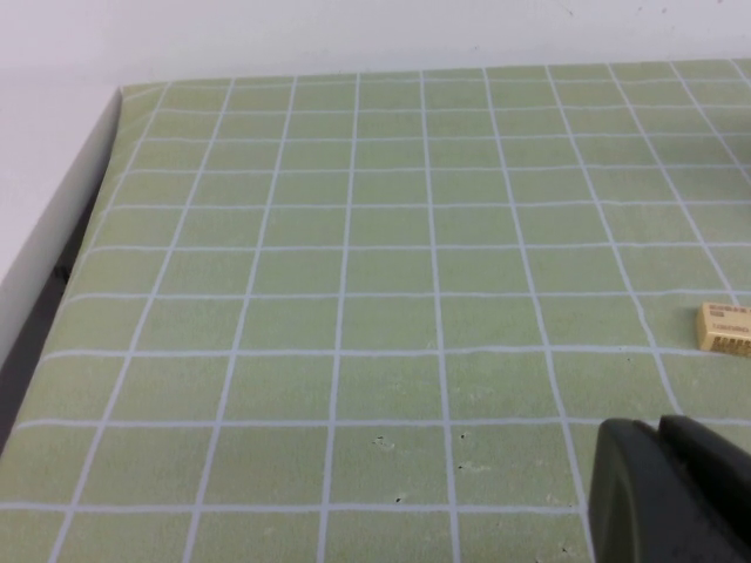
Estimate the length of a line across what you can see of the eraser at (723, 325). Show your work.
Actual size ≈ 2.3 cm
Edge pixels: (721, 352), (726, 304)
Size in pixels = √((726 − 721)² + (352 − 304)²) = 48 px
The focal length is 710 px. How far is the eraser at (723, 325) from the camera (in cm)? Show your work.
Distance = focal length × actual size ÷ size in pixels = 710 × 2.3 ÷ 48 = 34.0 cm
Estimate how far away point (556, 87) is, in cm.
53.6
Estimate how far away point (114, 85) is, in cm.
56.7
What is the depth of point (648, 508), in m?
0.083
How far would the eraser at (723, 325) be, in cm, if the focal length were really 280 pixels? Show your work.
Distance = focal length × actual size ÷ size in pixels = 280 × 2.3 ÷ 48 = 13.4 cm
